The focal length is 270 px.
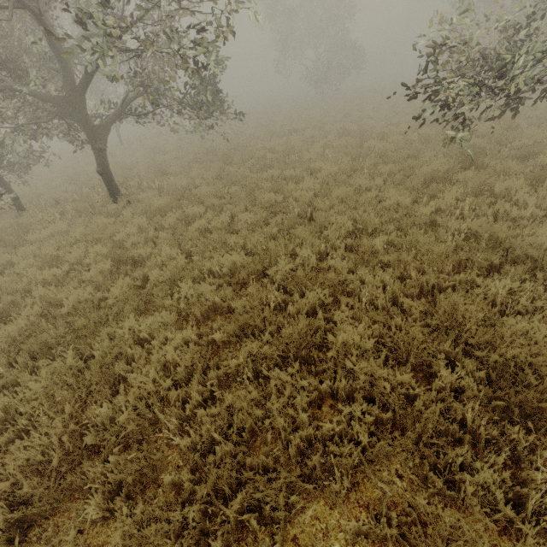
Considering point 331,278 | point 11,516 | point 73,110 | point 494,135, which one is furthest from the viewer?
point 494,135

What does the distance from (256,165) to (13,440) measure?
1017 cm

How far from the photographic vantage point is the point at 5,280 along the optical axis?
6387 millimetres

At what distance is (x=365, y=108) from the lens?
1978cm

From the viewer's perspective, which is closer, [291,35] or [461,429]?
[461,429]

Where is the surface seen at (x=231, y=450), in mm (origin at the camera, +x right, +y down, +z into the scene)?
(-438, 1835, 2830)

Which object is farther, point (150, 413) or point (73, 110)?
point (73, 110)

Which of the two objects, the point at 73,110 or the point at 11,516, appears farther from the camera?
the point at 73,110

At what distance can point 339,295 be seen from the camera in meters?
4.63

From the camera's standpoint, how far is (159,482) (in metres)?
2.88

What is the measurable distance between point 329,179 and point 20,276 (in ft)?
28.9

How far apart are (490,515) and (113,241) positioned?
8.35 metres

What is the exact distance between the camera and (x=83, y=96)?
818 centimetres

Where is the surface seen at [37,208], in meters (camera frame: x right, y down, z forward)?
(-9.19, -2.54, 10.64)

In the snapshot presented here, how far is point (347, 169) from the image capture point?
356 inches

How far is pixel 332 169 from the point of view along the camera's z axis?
8984 millimetres

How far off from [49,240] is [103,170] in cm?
295

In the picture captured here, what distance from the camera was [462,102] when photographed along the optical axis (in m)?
5.93

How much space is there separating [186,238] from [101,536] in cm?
524

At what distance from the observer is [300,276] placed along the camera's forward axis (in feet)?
15.0

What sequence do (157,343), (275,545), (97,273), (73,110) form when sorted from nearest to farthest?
(275,545) < (157,343) < (97,273) < (73,110)

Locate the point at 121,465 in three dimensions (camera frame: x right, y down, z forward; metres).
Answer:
(-1.57, 1.98, 2.83)
